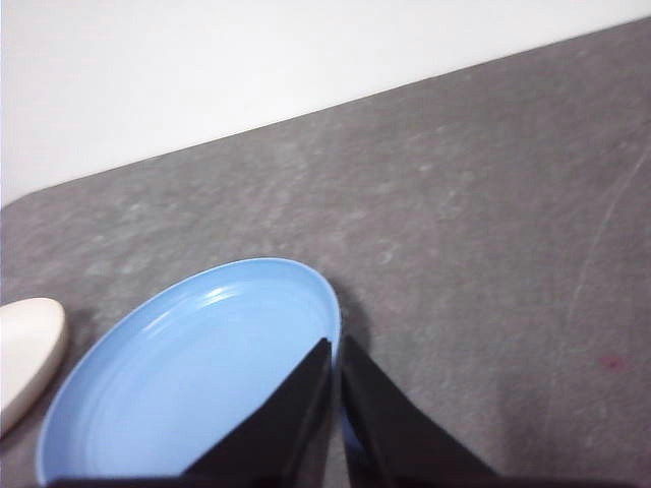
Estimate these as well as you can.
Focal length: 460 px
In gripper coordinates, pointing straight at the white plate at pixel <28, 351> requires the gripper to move down.
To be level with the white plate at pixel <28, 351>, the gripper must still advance 23.9 cm.
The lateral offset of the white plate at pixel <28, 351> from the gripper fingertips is 26.8 cm left.
